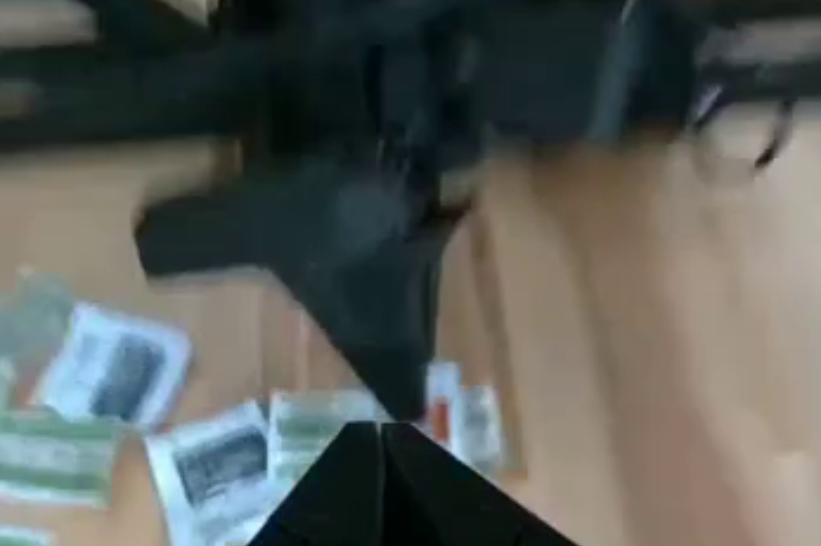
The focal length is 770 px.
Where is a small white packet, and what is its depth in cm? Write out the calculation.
Location: (209, 457)
Edge pixels: (161, 501), (271, 473)
Size in the image = sqrt((271 - 161)^2 + (501 - 473)^2) = 114 px
Actual size: about 4.2 cm
Depth = focal length * actual size / size in the image = 770 * 4.2 / 114 = 28.4 cm
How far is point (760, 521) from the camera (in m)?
0.26
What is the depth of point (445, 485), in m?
0.08
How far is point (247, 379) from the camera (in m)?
0.31
